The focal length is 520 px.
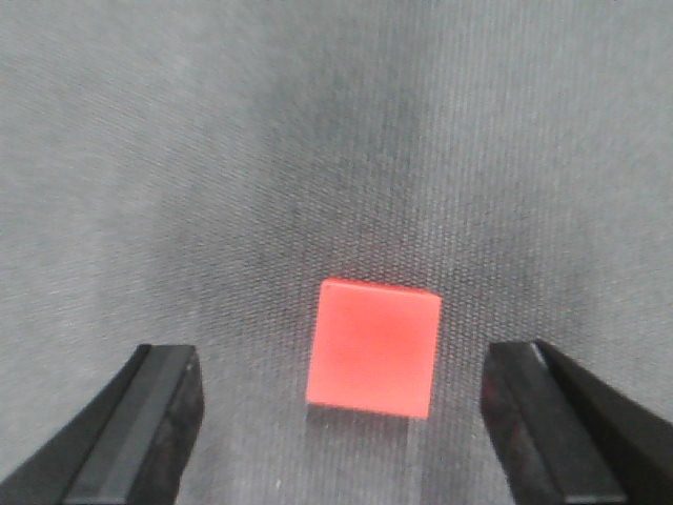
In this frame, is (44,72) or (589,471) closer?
(589,471)

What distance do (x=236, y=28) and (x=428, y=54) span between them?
0.067 m

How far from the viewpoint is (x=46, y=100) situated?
0.179m

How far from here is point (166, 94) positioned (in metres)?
0.179

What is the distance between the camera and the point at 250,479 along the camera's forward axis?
0.171 m

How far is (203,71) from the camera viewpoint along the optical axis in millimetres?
179

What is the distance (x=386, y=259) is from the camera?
0.175 metres

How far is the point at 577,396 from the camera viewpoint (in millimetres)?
88

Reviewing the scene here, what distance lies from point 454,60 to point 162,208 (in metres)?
0.112

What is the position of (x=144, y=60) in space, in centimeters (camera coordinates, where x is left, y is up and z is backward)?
(6.6, 6.0, -18.0)

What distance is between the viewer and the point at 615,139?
0.175 m

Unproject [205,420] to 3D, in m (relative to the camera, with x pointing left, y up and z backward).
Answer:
(0.043, -0.061, -0.172)

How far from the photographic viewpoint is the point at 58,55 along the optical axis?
18.0cm

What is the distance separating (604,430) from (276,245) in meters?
0.117

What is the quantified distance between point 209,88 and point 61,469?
134mm

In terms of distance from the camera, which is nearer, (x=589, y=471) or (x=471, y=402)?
(x=589, y=471)

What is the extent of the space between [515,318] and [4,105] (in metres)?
0.188

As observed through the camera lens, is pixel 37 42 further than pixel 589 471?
Yes

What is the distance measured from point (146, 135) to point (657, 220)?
0.174 metres

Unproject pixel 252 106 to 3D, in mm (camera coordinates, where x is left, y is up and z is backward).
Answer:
(28, 44, -178)

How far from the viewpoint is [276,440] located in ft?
0.562
